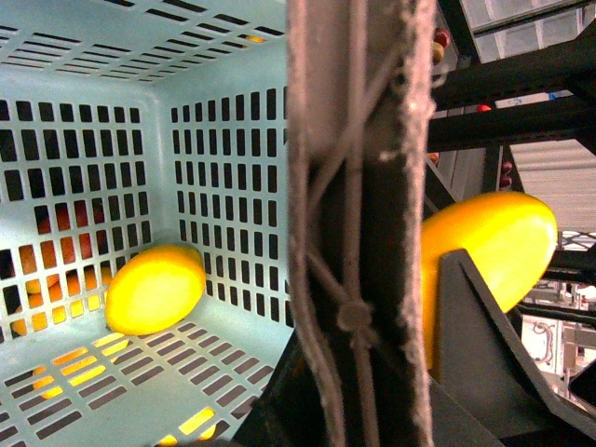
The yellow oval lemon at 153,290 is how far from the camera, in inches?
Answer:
Its depth is about 11.7 in.
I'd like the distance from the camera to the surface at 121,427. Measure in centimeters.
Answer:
The surface at 121,427 sits about 22.5 cm away.
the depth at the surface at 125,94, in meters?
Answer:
0.293 m or so.
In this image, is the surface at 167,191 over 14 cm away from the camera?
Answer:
yes
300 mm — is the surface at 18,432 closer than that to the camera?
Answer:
yes
